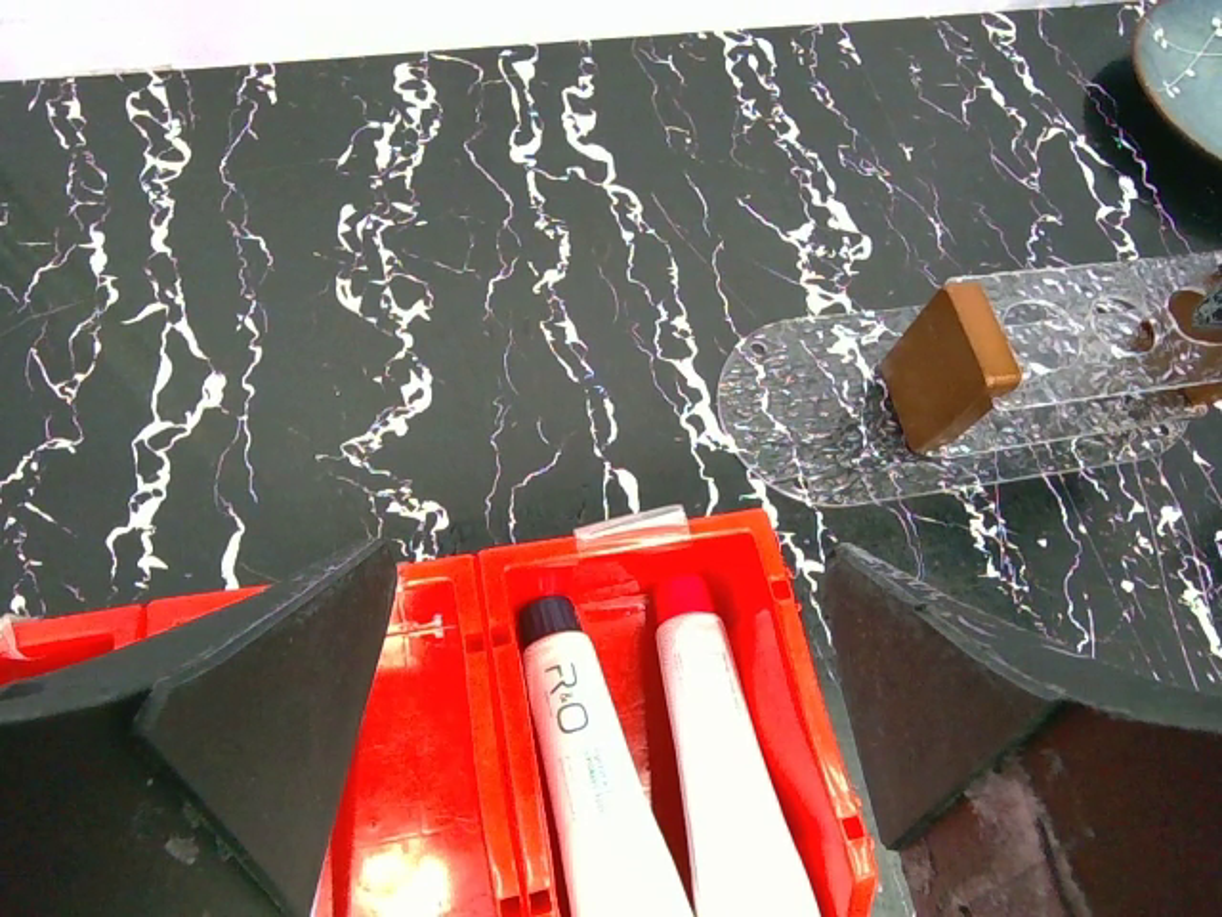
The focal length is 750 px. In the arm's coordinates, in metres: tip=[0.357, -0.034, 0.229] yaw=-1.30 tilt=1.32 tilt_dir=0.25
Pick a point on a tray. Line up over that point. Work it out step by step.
Tray: at (821, 392)
Going straight down, the gripper lands at: (571, 696)
Offset right in the picture ~ 0.139 m
Offset up in the picture ~ 0.176 m
Picture right, in the arm's axes = (cos(yaw), sin(yaw)) = (cos(-1.30), sin(-1.30)) = (0.267, -0.964)
Picture up, in the arm's axes = (-sin(yaw), cos(yaw)) = (0.964, 0.267)
Move = offset right * picture right + offset up * picture up = 0.139 * (0.267, -0.964) + 0.176 * (0.964, 0.267) = (0.207, -0.087) m
Target = tip + move = (0.357, -0.034) + (0.207, -0.087) = (0.564, -0.121) m
Length of the move = sqrt(0.207**2 + (-0.087)**2) = 0.225 m
Lined up before moving (within 0.02 m)? 0.225 >= 0.02, so no
